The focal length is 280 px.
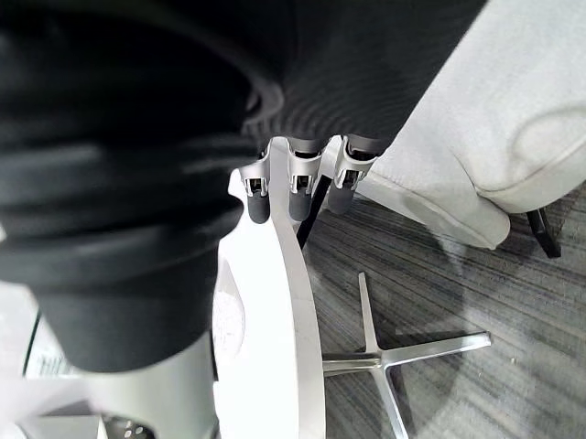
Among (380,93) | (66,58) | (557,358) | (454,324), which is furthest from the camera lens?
(454,324)

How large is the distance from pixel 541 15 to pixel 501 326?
52.8 cm

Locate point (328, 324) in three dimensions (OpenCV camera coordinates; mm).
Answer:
(137, 302, 892)

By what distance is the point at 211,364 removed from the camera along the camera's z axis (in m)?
0.080

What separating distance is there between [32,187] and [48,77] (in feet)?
0.056

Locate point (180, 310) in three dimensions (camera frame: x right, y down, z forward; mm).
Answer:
(-24, 18, 63)

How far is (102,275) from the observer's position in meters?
0.050

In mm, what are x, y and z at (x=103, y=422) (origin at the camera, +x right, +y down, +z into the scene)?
(-43, 45, 65)

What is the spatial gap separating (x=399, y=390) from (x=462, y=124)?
637 millimetres

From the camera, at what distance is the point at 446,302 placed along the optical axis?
25.00 inches

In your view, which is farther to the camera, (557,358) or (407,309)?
(407,309)

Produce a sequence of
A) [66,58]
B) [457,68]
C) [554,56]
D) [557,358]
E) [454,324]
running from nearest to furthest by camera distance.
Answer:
[66,58] < [554,56] < [457,68] < [557,358] < [454,324]

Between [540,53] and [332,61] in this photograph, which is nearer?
[332,61]

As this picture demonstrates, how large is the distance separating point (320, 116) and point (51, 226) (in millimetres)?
60

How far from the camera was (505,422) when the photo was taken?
50.4cm

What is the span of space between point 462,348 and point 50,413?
1.115 meters

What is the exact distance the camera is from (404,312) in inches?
27.85

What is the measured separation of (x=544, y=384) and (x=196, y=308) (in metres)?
0.676

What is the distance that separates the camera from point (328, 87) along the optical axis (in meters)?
0.060

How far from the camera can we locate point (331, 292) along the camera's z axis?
2.974ft

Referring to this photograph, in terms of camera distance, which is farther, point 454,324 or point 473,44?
point 454,324

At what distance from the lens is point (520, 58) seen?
0.250m

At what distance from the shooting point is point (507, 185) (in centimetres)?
28.6
